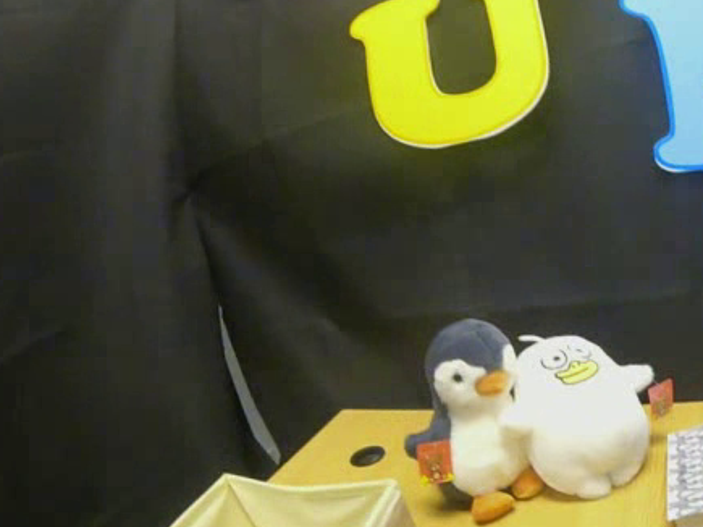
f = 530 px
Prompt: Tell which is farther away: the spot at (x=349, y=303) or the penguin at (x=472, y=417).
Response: the spot at (x=349, y=303)

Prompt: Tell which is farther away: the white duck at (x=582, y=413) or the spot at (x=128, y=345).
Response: the spot at (x=128, y=345)

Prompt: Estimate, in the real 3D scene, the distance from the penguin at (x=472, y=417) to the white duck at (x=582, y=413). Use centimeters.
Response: 11.7 centimeters

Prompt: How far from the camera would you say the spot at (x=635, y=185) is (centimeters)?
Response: 59.6 centimeters

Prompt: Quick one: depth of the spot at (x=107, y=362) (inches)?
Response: 35.0 inches

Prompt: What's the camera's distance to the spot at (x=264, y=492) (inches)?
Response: 16.0 inches

